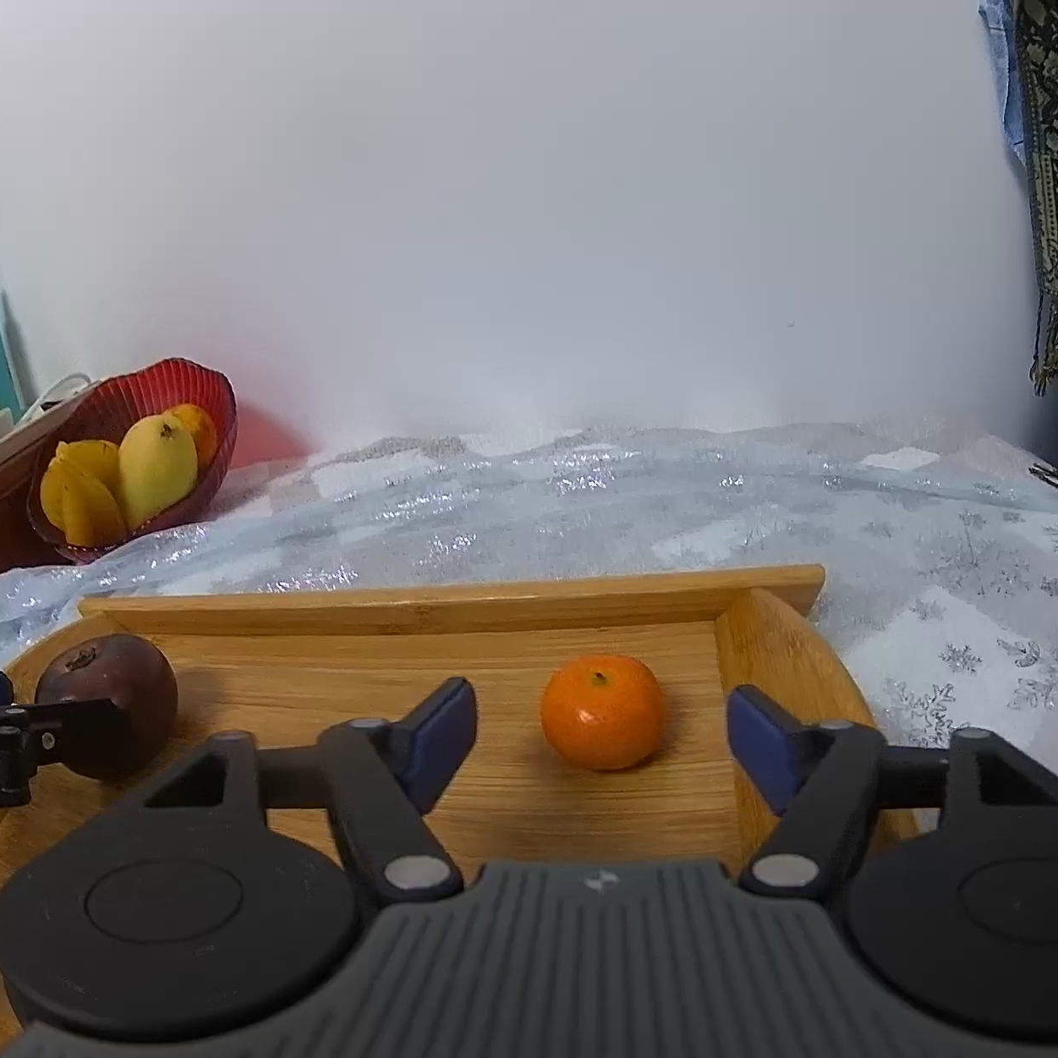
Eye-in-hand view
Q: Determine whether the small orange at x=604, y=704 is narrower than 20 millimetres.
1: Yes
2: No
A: 2: No
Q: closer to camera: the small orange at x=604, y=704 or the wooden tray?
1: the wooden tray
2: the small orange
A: 2: the small orange
